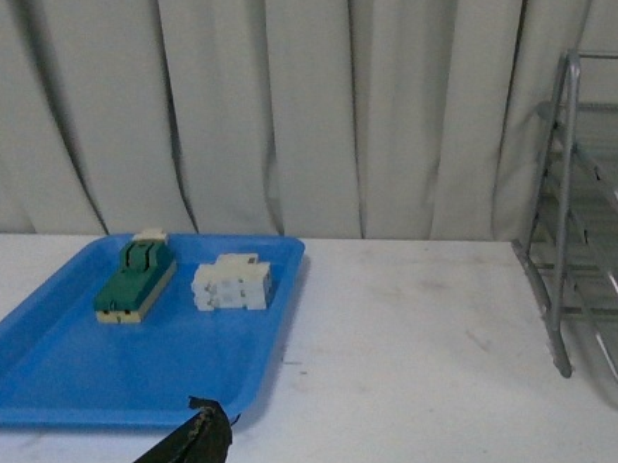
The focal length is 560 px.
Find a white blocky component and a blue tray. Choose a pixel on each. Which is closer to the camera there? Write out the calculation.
White blocky component: pixel (234, 280), depth ≈ 60.3 cm
Blue tray: pixel (49, 368), depth ≈ 52.7 cm
Comparison: 52.7 < 60.3
Closer to the camera: blue tray
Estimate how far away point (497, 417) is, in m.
0.481
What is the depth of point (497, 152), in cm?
69.3
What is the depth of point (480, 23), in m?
0.601
